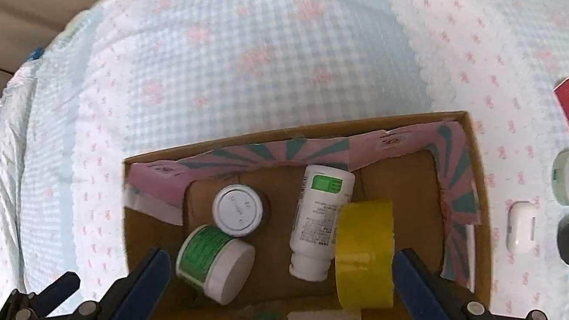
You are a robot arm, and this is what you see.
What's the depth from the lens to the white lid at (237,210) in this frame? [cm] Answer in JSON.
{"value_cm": 24.9}
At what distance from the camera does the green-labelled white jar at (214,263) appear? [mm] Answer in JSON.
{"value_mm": 224}
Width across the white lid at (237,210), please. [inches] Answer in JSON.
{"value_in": 2.0}
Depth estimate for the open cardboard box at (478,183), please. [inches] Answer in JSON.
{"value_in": 6.0}
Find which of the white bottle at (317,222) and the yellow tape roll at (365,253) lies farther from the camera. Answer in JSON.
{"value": "white bottle"}
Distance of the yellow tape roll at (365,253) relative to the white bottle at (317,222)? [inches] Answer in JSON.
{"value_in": 2.3}
